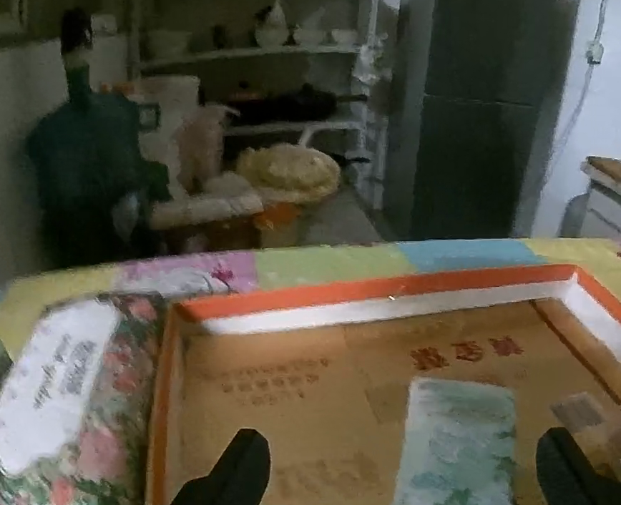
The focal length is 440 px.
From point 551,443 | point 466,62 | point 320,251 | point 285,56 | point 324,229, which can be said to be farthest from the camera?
point 285,56

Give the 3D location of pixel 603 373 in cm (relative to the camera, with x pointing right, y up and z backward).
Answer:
(18.8, -7.5, -23.0)

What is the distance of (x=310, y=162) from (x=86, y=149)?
59.2cm

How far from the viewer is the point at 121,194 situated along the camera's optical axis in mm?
891

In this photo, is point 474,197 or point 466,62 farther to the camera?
point 474,197

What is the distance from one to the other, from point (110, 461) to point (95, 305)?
10.1 centimetres

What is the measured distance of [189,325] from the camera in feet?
0.876

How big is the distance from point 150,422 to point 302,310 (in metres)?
0.125

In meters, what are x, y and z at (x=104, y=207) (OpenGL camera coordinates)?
(-0.450, 0.109, -0.876)

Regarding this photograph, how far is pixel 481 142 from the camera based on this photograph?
183.3cm

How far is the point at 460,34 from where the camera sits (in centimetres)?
155.7

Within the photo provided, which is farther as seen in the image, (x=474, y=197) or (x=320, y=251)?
(x=474, y=197)

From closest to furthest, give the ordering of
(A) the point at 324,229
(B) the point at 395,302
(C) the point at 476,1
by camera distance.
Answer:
(B) the point at 395,302 < (A) the point at 324,229 < (C) the point at 476,1

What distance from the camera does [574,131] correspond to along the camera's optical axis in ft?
5.633

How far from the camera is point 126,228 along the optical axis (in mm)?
899

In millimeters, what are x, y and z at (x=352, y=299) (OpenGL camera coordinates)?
(27, -30, -281)

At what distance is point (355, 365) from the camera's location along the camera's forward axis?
0.252 meters

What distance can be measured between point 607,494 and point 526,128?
2.105 meters

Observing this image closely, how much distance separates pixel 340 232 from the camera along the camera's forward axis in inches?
42.25

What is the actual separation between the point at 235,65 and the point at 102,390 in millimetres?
1990

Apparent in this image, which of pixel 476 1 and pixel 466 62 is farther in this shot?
pixel 466 62

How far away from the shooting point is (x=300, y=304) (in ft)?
0.906

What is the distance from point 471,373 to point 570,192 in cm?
196.4
